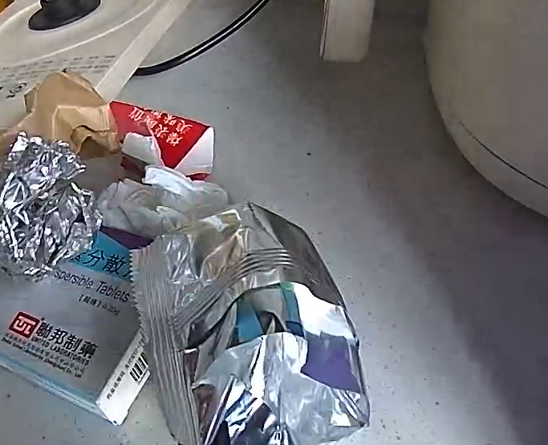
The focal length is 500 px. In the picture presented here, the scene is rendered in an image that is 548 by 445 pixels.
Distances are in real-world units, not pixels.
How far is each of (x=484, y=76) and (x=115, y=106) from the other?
17.2cm

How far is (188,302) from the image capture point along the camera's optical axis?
12.4 cm

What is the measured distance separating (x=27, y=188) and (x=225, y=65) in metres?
0.190

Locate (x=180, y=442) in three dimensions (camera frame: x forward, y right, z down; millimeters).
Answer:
(103, -21, 50)

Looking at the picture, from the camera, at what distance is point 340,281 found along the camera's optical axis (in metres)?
0.191

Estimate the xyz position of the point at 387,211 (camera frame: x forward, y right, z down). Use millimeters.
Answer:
(215, 50, -6)

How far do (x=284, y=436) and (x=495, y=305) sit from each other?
0.369 ft

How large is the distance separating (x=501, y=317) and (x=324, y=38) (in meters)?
0.165

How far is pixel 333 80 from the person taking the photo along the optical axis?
28.7cm

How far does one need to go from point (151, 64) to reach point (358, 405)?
259 millimetres

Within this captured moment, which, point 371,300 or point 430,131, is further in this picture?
point 430,131

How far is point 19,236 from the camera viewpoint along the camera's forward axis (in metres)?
0.139

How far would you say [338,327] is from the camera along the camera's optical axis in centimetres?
12.0

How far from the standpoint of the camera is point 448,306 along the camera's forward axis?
182 millimetres

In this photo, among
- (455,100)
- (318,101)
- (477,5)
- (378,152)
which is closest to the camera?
(477,5)

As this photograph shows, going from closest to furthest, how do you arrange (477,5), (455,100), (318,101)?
1. (477,5)
2. (455,100)
3. (318,101)

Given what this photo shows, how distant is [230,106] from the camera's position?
27.2cm

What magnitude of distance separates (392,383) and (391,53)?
0.228 metres

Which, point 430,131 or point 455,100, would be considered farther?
point 430,131

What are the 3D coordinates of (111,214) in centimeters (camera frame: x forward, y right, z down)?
(17.8, -6.0, -0.4)

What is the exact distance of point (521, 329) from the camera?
17.4cm

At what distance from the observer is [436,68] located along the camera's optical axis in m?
0.240

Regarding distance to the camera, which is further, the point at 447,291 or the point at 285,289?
the point at 447,291
